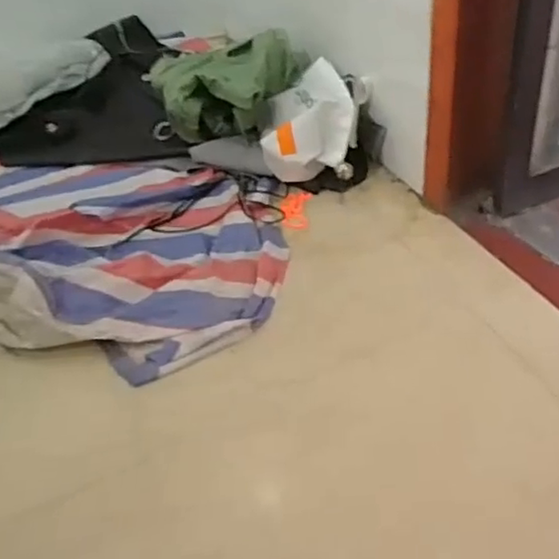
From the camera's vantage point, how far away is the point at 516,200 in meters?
1.336

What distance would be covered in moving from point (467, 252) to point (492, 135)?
25.3cm

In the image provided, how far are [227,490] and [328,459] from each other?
0.286 meters

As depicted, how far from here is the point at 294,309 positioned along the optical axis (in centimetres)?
121.1

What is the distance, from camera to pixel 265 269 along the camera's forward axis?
1.297 m

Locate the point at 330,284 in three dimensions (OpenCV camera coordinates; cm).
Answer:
(10.2, 0.5, 123.5)

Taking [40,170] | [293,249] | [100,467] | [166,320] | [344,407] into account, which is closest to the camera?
[344,407]

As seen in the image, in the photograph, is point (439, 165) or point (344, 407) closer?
point (344, 407)

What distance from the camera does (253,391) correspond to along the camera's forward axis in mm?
1184

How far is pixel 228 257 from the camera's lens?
132.9 cm

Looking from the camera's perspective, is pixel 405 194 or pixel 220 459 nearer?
pixel 220 459

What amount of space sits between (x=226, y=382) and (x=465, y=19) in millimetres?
807

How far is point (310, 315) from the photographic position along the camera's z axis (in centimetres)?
118.8

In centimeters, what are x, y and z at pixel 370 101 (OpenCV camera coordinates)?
(22.8, -44.6, 151.2)

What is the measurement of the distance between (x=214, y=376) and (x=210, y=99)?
2.400 ft

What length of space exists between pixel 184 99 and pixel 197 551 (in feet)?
3.164

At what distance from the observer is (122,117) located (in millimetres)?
1789

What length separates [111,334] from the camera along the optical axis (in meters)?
1.202

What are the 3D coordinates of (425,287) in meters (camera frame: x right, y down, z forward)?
(0.278, 0.013, 1.179)

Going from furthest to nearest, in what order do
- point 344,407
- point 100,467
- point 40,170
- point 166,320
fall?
1. point 40,170
2. point 166,320
3. point 100,467
4. point 344,407

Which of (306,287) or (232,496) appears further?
(306,287)

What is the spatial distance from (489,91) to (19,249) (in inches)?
40.26

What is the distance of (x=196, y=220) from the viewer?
146.5cm
